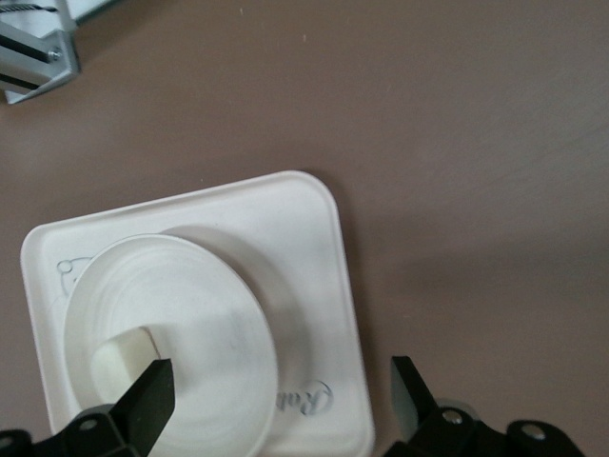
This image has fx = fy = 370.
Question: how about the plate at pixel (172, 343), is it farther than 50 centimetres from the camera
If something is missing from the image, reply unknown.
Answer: No

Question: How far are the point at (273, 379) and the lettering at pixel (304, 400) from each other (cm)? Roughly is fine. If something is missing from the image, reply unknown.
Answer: Approximately 3 centimetres

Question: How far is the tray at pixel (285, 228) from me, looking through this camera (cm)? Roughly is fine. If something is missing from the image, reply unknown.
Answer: Approximately 28 centimetres

